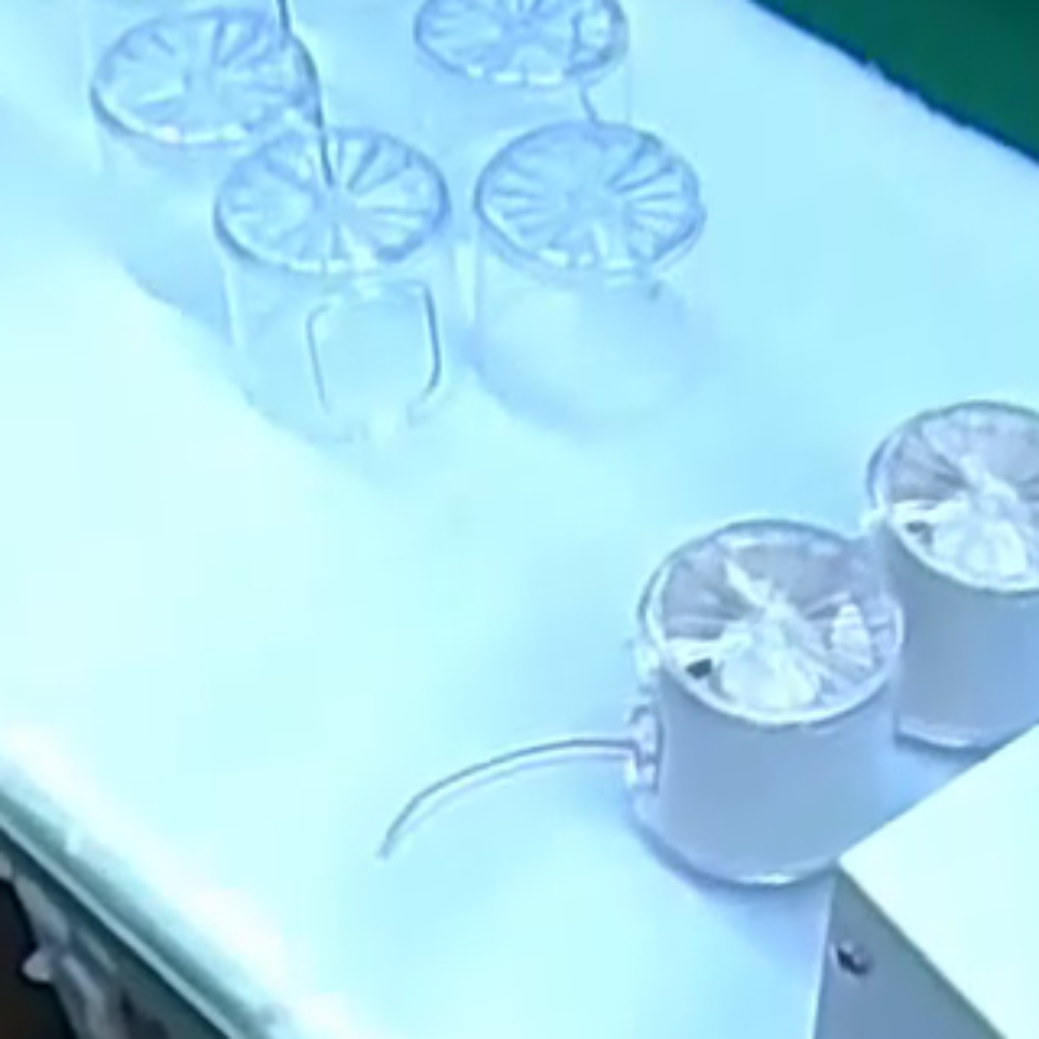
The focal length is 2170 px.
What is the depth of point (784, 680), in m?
0.432
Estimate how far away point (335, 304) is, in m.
0.513
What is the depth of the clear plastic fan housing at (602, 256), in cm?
55.5
